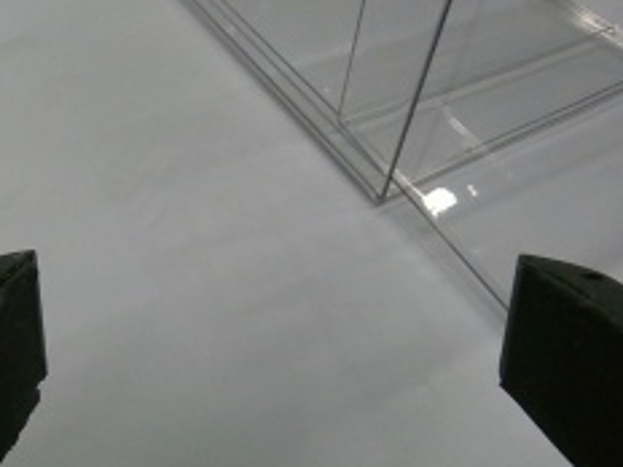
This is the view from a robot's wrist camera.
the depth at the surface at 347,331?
That's 16.8 cm.
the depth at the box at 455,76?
That's 24.9 cm.
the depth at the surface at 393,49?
That's 25.5 cm.
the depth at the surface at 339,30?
That's 25.9 cm.
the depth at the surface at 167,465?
That's 13.7 cm.
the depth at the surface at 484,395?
That's 16.2 cm.
